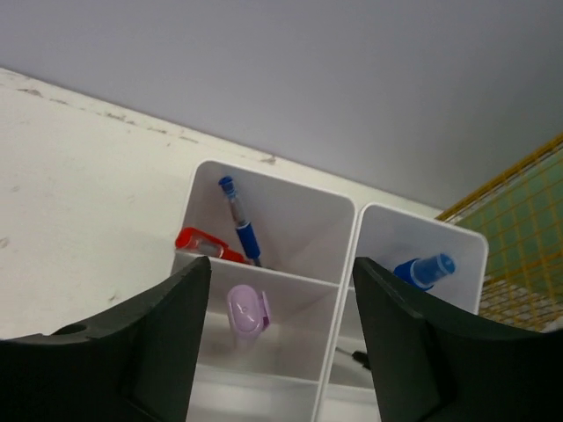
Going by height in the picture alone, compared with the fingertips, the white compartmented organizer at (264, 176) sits higher.
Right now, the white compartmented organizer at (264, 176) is 63mm from the gripper tips.
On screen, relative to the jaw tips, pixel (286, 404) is lower.
